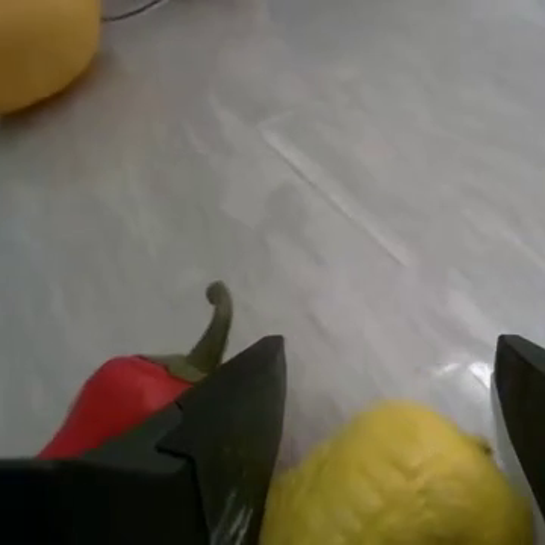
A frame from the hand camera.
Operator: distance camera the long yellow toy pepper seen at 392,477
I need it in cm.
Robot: 8.9 centimetres
